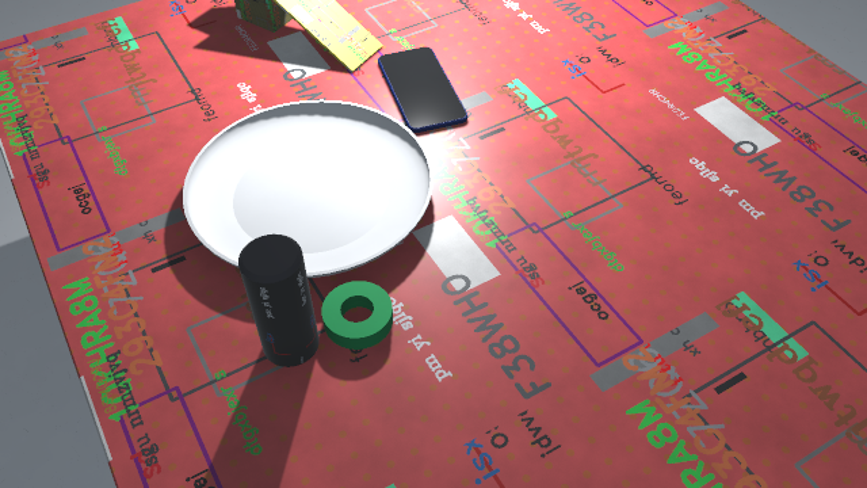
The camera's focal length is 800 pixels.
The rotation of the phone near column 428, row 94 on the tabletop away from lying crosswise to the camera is 72°.
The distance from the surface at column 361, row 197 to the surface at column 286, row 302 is 24.2 centimeters.
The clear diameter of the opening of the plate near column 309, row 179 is 26.3 centimeters.
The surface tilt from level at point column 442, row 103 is 0°.
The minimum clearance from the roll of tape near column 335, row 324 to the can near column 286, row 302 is 0.8 centimeters.
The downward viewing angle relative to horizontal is 49°.
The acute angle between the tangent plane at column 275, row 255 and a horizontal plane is 0°.
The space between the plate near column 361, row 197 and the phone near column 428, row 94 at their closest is 2.2 centimeters.
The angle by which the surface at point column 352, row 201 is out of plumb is 90°.
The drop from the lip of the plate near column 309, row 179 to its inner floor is 2.3 centimeters.
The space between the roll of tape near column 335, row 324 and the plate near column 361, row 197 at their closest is 1.3 centimeters.
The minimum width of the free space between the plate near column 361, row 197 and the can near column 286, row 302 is 3.7 centimeters.
